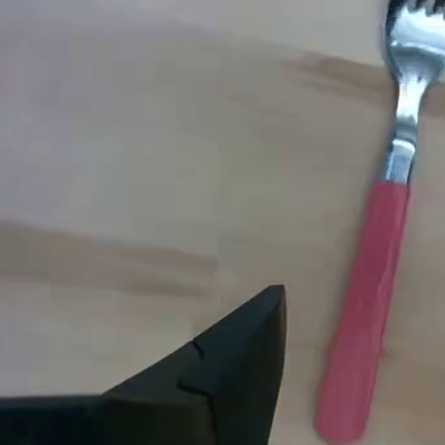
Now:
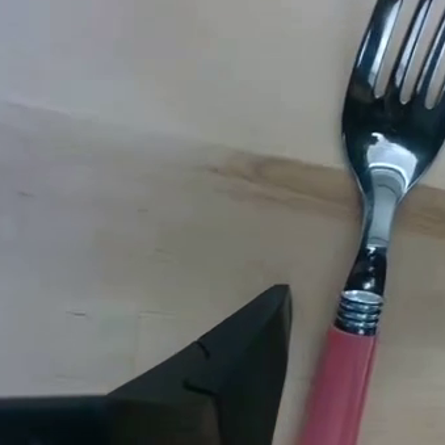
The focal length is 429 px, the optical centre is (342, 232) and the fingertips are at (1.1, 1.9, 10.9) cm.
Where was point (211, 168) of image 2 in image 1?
[290, 65]
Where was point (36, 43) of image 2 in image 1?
out of view
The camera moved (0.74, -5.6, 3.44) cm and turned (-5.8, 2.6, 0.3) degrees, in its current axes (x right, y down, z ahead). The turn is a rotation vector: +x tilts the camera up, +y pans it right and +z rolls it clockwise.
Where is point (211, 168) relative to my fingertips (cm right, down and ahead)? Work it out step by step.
In image 1: (290, 65)
Lens distortion: small
Corrected for the turn = (290, 65) rotated by (5.8, -2.6, -0.3) degrees = (266, 12)
Shift in y = 12 − 168 = -156 px
Pixels from centre = 12 − 232 = -220 px
Depth = (focal length × move down − pixels from centre × move ahead) ÷ shift = (429 × (-5.6) − (-220) × 3.44) ÷ (-156) = (-2402.4 − (-756.8)) ÷ (-156) = -1645.6 ÷ (-156) = 10.5 cm
Right of the camera = (x − centre x) × depth ÷ focal length = (211 − 342) × 10.5 ÷ 429 = -3.2 cm
Down from the camera = (y − centre y) × depth ÷ focal length = (168 − 232) × 10.5 ÷ 429 = -1.6 cm
Offset = (right, down, depth) − fingertips = (-3.2, -1.6, 10.5) − (1.1, 1.9, 10.9) = (-4.3, -3.5, -0.4) cm
Would the fingertips close on that exact spot? no
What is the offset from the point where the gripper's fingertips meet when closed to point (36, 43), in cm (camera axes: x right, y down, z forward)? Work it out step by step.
In image 1: out of view, so can't triangulate
Depth by eye ≈ 9.2 cm
Right of the camera = (x − centre x) × depth ÷ focal length = (36 − 342) × 9.2 ÷ 429 = -6.6 cm
Down from the camera = (y − centre y) × depth ÷ focal length = (43 − 232) × 9.2 ÷ 429 = -4.1 cm
Offset = (right, down, depth) − fingertips = (-6.6, -4.1, 9.2) − (1.1, 1.9, 10.9) = (-7.7, -6.0, -1.7) cm
Would the fingertips close on that exact spot? no
